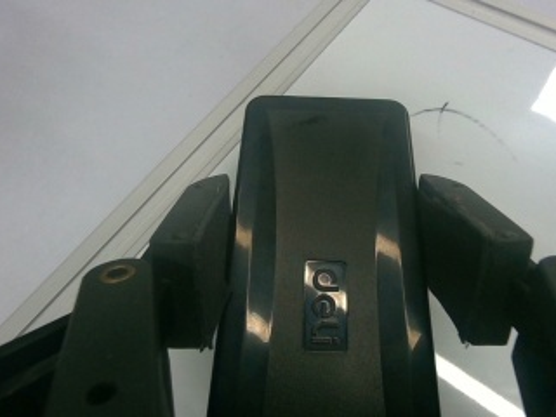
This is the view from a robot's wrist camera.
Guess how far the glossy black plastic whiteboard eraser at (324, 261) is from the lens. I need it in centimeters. 8.4 centimeters
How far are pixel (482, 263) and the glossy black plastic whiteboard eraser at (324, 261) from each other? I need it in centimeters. 3.2 centimeters
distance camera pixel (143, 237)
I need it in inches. 5.3 inches
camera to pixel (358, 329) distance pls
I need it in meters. 0.077 meters
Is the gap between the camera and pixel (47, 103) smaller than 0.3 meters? yes
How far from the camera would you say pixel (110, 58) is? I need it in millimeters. 180 millimeters
